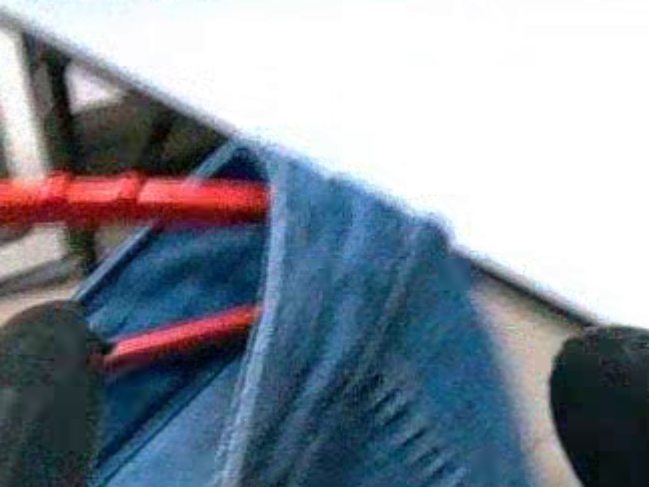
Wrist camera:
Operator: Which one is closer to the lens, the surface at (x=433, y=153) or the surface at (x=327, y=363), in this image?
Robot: surface at (x=327, y=363)
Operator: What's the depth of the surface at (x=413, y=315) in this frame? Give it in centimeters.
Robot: 15.2
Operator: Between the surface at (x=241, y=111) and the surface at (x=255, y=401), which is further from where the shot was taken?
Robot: surface at (x=241, y=111)
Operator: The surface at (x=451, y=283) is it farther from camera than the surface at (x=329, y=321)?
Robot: yes
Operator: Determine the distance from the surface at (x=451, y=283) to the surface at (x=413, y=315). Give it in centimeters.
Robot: 1.4
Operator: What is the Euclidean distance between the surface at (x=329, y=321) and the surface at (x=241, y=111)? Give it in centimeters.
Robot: 39.3
